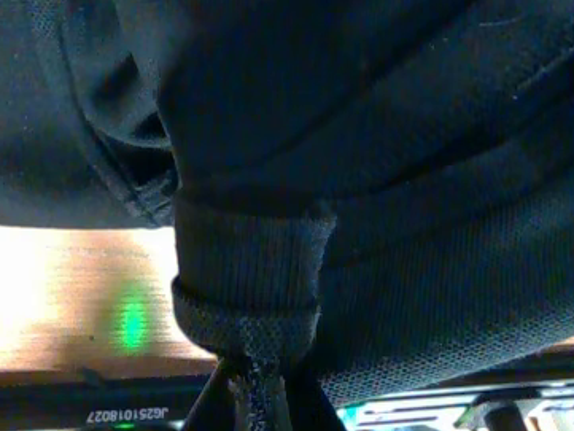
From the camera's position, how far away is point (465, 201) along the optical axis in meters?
0.146

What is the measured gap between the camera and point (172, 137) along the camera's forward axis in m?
0.147

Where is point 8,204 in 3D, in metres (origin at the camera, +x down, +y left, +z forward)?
(-0.004, 0.091, 0.164)

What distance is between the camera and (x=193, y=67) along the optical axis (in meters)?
0.140

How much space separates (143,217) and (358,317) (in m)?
0.085

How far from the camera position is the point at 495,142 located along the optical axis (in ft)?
0.509

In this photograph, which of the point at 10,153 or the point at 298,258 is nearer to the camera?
the point at 298,258

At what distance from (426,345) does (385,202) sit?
4.1 cm

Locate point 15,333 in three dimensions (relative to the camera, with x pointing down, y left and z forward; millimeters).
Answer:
(61, 140, 260)

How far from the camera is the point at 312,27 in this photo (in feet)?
0.456

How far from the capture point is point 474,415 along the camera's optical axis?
1.209ft

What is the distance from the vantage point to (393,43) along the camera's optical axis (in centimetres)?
14.5

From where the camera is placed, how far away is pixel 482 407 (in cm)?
36.1

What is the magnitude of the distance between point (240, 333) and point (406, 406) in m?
0.300

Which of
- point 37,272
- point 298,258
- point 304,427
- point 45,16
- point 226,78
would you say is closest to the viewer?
point 304,427

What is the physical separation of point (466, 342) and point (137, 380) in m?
0.235

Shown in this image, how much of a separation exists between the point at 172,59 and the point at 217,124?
0.022m

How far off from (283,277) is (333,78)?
0.244 feet

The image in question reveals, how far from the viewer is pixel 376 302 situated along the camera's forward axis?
5.19 inches

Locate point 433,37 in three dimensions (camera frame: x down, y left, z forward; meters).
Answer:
(-0.050, -0.041, 0.146)

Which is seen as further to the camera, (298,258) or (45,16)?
(45,16)

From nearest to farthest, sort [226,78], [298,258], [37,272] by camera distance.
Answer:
[298,258] → [226,78] → [37,272]

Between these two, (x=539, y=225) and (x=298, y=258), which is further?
(x=539, y=225)
